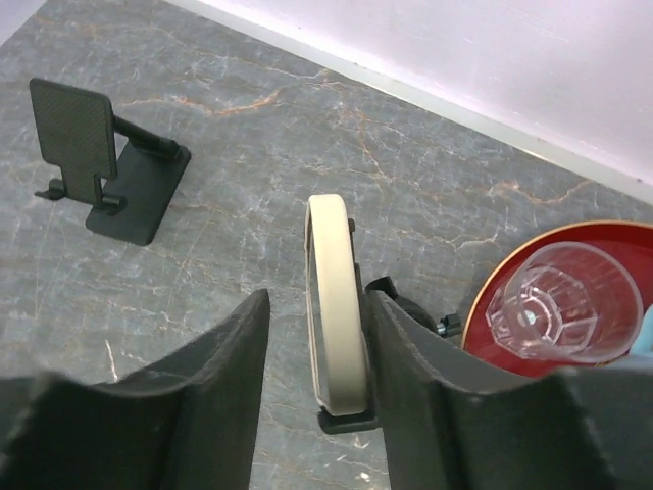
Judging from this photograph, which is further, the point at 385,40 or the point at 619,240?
the point at 385,40

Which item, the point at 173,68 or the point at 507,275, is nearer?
the point at 507,275

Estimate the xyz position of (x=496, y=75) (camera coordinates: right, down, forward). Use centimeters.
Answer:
(17.2, -17.1, 39.7)

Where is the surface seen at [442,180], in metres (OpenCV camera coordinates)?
(0.120, -0.067, 0.407)

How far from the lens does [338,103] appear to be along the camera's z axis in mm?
443

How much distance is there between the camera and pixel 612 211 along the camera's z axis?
390 mm

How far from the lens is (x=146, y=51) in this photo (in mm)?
476

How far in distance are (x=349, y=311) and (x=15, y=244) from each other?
420 millimetres

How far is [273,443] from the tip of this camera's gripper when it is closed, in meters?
0.235

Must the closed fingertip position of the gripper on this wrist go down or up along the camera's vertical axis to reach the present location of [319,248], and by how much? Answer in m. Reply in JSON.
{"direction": "up", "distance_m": 0.020}

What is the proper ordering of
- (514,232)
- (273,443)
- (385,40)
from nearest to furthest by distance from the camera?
1. (273,443)
2. (514,232)
3. (385,40)

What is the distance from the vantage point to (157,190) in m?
0.405

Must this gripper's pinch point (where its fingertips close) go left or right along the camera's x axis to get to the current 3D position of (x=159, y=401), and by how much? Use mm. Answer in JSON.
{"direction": "left", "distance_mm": 20}

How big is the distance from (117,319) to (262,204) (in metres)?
0.174

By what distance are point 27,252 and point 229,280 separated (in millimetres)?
209

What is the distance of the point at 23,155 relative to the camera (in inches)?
17.01

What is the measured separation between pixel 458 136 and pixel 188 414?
0.422 metres

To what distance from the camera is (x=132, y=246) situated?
0.393m

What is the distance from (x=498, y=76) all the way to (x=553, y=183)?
4.80 inches

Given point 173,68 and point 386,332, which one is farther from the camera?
point 173,68

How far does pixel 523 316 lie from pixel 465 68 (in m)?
0.258

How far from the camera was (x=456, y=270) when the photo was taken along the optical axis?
0.375m

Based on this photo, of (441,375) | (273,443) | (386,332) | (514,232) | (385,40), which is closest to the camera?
(441,375)

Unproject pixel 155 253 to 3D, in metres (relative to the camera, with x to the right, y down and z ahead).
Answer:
(-0.166, 0.008, 0.389)

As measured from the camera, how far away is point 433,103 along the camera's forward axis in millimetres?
439

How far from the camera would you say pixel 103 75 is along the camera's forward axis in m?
0.466

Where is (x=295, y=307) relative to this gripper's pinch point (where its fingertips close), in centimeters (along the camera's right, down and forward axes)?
(-2.5, 3.6, 21.8)
